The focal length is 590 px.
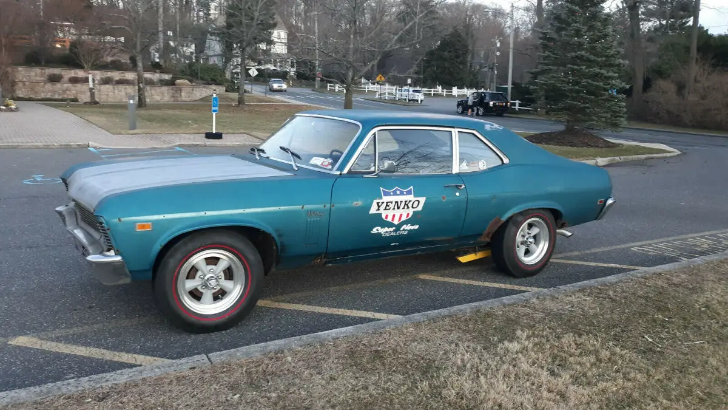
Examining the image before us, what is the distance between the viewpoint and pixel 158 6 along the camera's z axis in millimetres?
29625

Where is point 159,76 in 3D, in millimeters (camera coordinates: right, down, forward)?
(-13261, -8355, 38531)

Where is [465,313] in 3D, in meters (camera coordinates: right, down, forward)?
(0.76, 0.81, 4.45)

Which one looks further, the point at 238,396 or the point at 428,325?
the point at 428,325

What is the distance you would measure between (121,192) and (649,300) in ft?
13.7

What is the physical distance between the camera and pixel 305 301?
492 centimetres

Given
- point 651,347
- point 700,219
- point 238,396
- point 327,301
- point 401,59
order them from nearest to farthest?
point 238,396 → point 651,347 → point 327,301 → point 700,219 → point 401,59

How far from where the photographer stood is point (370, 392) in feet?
10.8

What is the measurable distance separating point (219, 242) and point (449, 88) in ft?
223

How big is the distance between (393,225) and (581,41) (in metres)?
18.3

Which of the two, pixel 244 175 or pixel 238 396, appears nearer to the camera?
pixel 238 396

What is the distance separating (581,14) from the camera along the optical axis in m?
20.9

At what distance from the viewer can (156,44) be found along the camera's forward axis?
35.3 meters

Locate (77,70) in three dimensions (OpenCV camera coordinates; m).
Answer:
(-16.82, -7.92, 34.88)

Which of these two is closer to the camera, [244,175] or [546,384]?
[546,384]

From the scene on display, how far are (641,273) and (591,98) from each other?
1611cm

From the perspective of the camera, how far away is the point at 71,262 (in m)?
5.61

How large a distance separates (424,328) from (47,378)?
2.39m

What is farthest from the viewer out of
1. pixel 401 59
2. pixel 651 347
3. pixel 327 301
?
pixel 401 59

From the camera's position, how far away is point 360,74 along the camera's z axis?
21.5 metres

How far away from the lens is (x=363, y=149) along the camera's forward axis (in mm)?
4816

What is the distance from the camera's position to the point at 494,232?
558 centimetres

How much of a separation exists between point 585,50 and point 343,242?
18.8 meters
